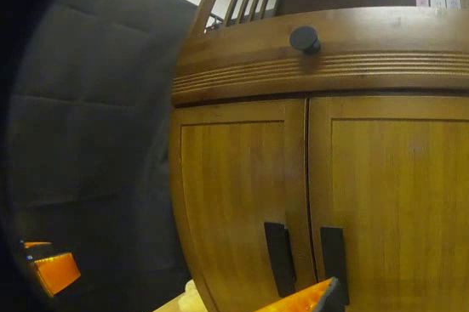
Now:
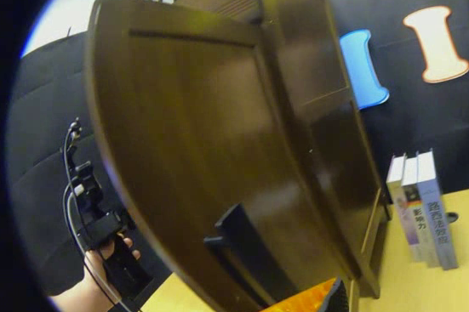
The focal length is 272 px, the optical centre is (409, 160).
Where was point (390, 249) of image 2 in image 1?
hidden
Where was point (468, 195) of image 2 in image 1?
out of view
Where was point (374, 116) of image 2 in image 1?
hidden
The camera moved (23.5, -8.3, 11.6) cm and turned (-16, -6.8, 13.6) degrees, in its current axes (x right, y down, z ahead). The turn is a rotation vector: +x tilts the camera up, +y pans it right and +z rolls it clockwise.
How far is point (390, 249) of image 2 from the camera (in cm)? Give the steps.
Same point in image 1: hidden, so can't triangulate
Depth ≈ 63.7 cm
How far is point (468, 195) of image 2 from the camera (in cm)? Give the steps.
Same point in image 1: out of view, so can't triangulate
Depth ≈ 80.6 cm
